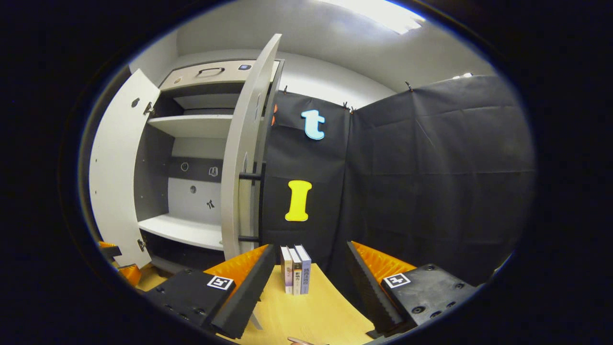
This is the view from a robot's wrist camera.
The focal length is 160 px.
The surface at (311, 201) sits 107 centimetres from the camera.
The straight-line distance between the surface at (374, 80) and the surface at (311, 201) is 244 centimetres.
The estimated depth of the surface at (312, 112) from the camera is 113 centimetres.
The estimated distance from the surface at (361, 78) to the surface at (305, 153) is 181 centimetres.
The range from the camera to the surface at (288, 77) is 135 centimetres.
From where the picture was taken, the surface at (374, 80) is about 187 centimetres away.
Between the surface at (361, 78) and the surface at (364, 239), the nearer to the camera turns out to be the surface at (364, 239).
